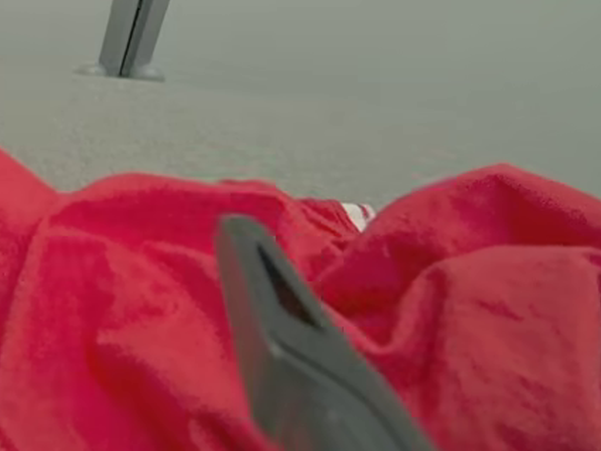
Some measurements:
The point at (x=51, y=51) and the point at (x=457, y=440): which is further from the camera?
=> The point at (x=51, y=51).
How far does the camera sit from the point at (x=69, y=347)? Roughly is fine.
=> About 0.21 m.
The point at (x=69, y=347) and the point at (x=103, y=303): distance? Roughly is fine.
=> About 0.02 m.
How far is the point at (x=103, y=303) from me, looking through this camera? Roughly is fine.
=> About 0.23 m.
